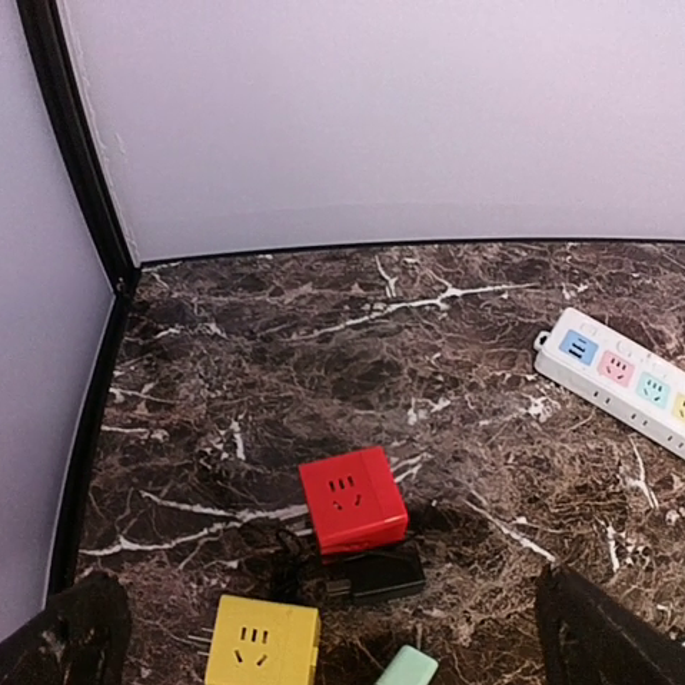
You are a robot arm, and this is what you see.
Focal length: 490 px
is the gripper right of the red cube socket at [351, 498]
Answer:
No
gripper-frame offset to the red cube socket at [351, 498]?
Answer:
1.2 centimetres right / 12.6 centimetres down / 17.5 centimetres forward
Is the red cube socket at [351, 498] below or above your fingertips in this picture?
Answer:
Above
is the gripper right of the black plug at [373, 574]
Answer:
No
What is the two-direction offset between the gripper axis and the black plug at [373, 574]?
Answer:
2.8 centimetres right / 17.7 centimetres down
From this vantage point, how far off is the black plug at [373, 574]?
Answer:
30.5 centimetres
